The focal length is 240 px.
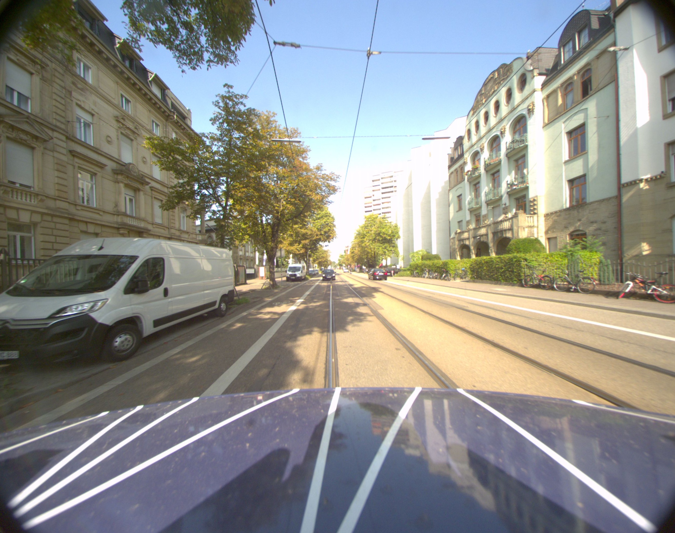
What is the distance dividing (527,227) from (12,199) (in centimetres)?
3124

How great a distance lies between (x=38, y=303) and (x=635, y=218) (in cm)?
2342

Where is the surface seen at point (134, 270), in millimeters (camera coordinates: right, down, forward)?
(-4704, 17, 5453)

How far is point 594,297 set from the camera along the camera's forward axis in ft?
32.5

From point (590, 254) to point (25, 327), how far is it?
2205cm

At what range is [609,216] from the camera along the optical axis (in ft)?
47.2

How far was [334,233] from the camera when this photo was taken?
44516 mm

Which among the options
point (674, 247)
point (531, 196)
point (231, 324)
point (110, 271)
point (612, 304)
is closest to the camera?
point (110, 271)

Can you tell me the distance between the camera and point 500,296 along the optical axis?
11828 mm

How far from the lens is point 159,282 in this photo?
17.6 ft

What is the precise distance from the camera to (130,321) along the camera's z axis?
15.0 feet

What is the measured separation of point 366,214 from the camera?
206 feet

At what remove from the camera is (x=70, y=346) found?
374 centimetres

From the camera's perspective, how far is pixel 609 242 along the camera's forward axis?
14.5m

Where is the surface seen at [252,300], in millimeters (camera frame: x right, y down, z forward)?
(-5099, 1835, 14026)

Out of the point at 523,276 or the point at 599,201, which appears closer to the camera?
the point at 523,276

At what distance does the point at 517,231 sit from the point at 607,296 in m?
11.1

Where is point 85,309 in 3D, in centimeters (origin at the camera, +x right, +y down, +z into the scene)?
(-424, 68, 396)

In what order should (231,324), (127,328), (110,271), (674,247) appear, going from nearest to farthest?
(127,328) → (110,271) → (231,324) → (674,247)

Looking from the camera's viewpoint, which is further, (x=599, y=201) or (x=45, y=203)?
(x=599, y=201)

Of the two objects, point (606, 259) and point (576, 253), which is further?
point (606, 259)

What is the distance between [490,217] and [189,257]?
27.4m

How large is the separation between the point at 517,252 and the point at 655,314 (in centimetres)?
923
